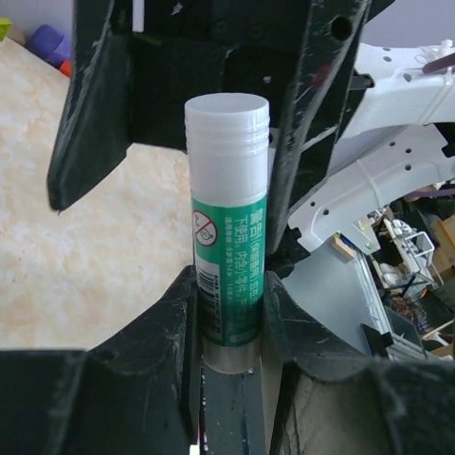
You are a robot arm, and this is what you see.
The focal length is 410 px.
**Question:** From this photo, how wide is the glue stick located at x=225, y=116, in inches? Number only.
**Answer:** 0.7

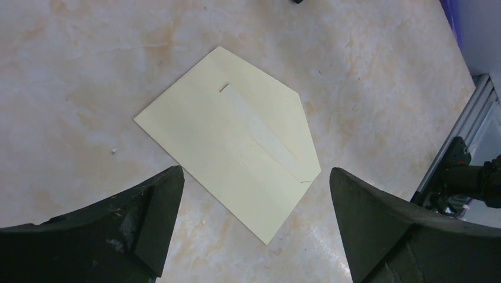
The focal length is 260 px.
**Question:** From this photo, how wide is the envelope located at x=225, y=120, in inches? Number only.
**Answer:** 8.6

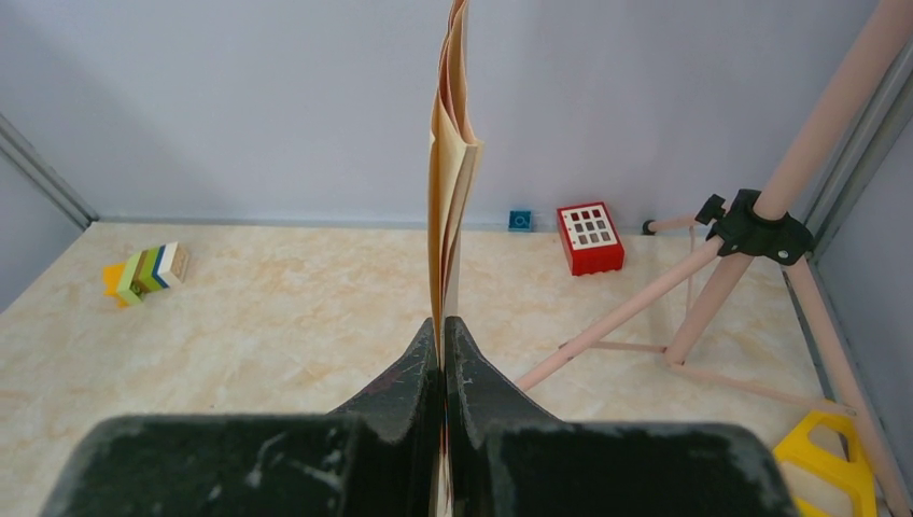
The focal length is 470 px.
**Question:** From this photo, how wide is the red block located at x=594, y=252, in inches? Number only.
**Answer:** 2.7

